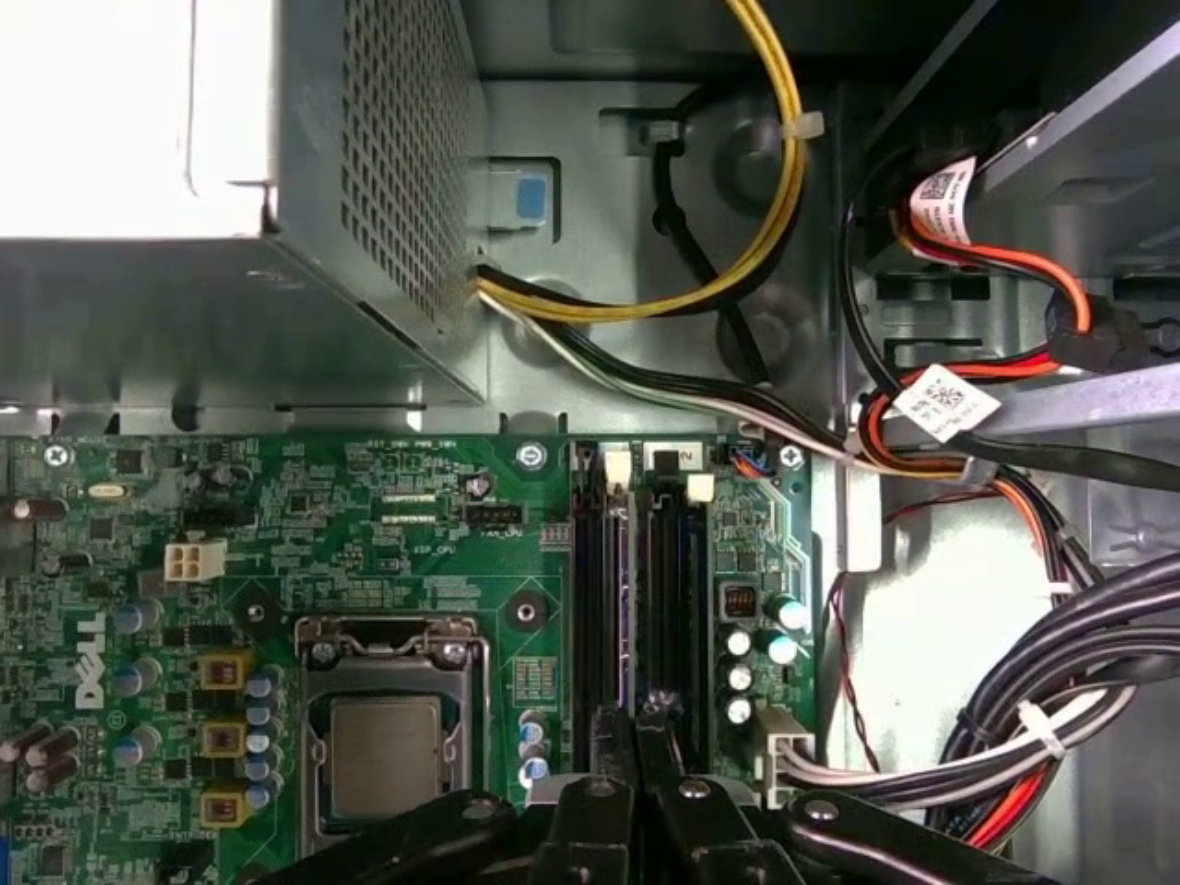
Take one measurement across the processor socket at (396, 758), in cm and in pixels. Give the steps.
Actual size ~ 3.1 cm
Edge pixels: (327, 758), (441, 758)
Size in pixels = 441 - 327 = 114 px
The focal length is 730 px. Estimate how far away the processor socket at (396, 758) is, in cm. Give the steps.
Depth = focal length * actual size / size in pixels = 730 * 3.1 / 114 = 19.9 cm
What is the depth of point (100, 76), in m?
0.064
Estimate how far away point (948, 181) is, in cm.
14.9
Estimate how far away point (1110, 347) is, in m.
0.129
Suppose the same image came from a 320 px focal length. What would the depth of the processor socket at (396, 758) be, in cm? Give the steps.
Depth = focal length * actual size / size in pixels = 320 * 3.1 / 114 = 8.7 cm
